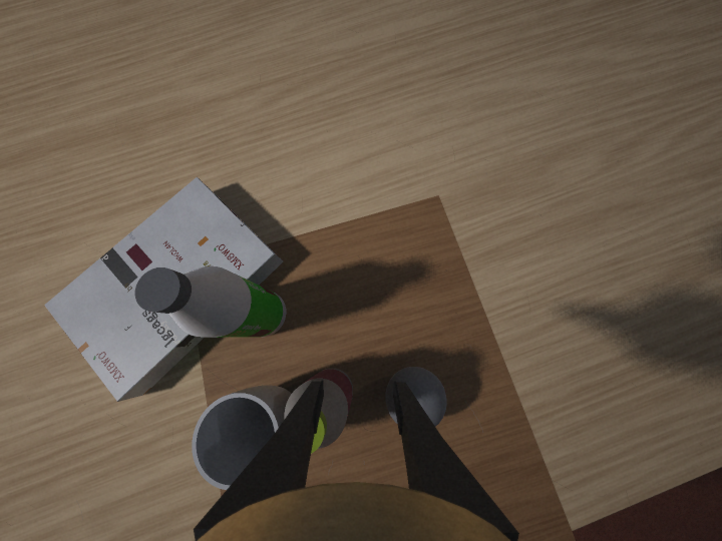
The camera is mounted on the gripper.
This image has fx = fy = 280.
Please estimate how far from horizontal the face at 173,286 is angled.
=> 1°.
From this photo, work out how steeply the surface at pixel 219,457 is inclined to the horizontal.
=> 88°.
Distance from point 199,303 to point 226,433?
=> 159 mm.
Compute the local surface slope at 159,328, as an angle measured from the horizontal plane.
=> 0°.
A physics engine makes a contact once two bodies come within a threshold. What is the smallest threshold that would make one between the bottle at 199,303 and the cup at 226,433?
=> 51 mm.
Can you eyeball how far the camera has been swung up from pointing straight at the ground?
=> 13°.
